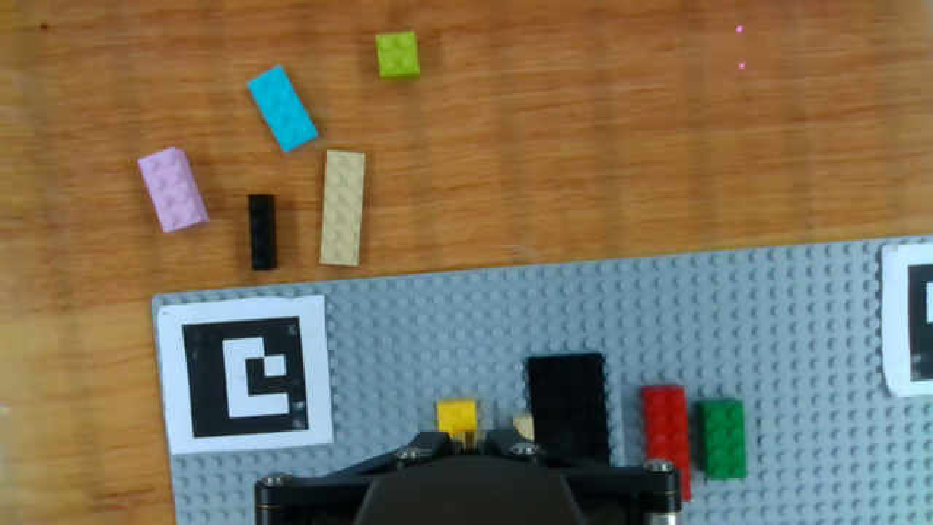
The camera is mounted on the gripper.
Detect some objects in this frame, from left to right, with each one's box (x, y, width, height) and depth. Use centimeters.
- pink lego brick: [138, 147, 70, 86], 27.6 cm
- gray lego baseplate: [153, 236, 780, 289], 28.5 cm
- black and white marker: [157, 296, 175, 158], 29.0 cm
- blue lego brick: [248, 66, 70, 87], 27.7 cm
- black lego brick: [249, 195, 28, 75], 27.7 cm
- yellow lego brick: [321, 150, 45, 115], 28.0 cm
- green lego brick: [376, 32, 44, 47], 26.9 cm
- yellow lego brick: [437, 398, 41, 38], 28.3 cm
- yellow lego brick: [513, 413, 21, 29], 28.3 cm
- black lego brick: [526, 353, 83, 111], 28.3 cm
- red lego brick: [641, 385, 50, 115], 27.8 cm
- green lego brick: [698, 400, 50, 80], 27.7 cm

